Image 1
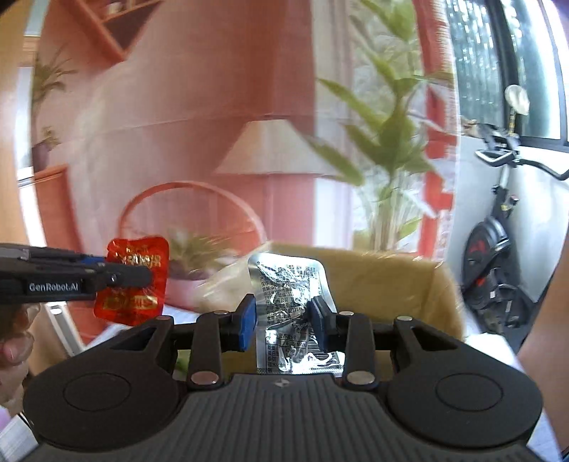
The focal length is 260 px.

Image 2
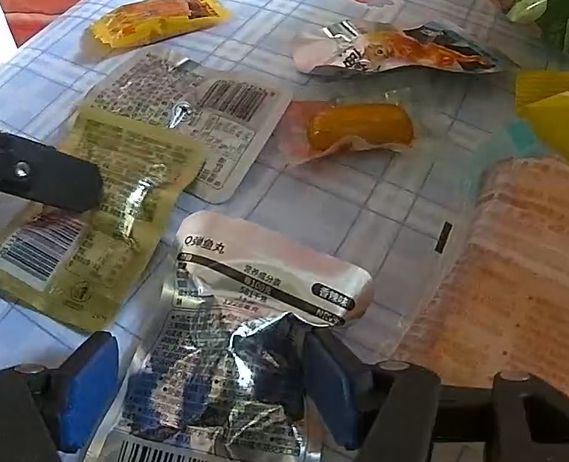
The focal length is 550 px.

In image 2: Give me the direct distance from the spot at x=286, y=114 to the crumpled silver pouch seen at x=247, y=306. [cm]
Best guess: 10.0 centimetres.
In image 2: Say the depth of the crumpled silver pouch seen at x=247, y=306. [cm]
I'd say 14.6 centimetres.
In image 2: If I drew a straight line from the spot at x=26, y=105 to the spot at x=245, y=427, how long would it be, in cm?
~19.1 centimetres
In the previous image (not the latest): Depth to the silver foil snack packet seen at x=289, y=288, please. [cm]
Roughly 14.5 centimetres from the viewpoint.
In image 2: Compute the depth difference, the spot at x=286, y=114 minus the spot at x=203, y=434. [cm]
About 9.4 centimetres further away.
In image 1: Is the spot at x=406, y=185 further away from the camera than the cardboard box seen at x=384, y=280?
yep
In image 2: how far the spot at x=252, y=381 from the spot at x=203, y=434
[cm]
1.8 centimetres or so.
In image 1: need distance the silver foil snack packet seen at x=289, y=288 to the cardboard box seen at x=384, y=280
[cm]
Estimated: 27.9 centimetres.
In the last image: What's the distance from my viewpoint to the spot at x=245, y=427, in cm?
Roughly 12.7 centimetres from the viewpoint.
